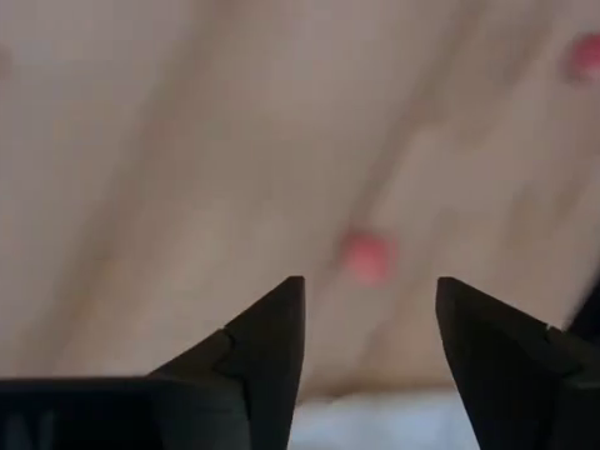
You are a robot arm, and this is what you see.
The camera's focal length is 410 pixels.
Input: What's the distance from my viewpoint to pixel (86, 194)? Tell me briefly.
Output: 23.4 centimeters.
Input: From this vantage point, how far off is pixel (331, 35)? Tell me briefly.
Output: The camera is 23.3 centimeters from pixel (331, 35).
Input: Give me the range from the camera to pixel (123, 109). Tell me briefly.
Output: 22.7 centimeters, roughly.
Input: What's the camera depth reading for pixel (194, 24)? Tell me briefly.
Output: The camera is 22.2 centimeters from pixel (194, 24).
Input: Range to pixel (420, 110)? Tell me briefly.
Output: Roughly 25.1 centimeters.
